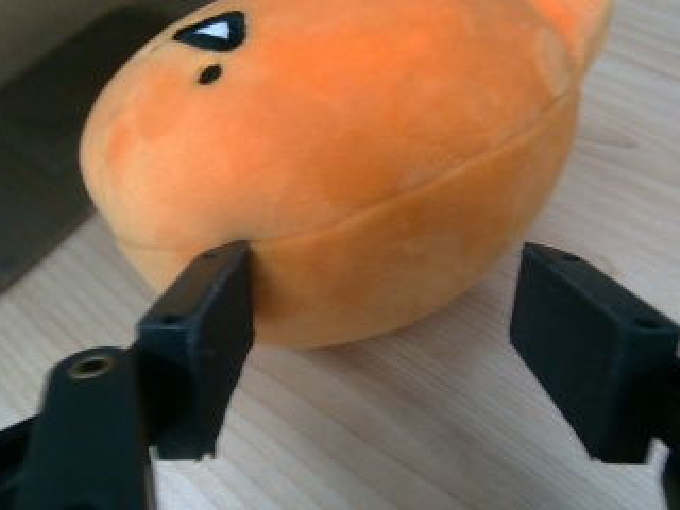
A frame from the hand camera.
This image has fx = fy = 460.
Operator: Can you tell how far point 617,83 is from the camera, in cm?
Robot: I'd estimate 21.6 centimeters.
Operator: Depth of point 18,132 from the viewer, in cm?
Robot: Roughly 24.4 centimeters.
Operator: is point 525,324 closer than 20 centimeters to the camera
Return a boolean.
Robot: True
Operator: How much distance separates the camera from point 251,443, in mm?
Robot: It's about 154 millimeters away.
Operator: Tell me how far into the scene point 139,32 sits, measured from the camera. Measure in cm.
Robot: It's about 27.6 centimeters away.
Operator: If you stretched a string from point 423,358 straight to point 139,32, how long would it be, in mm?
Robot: Approximately 254 millimeters.
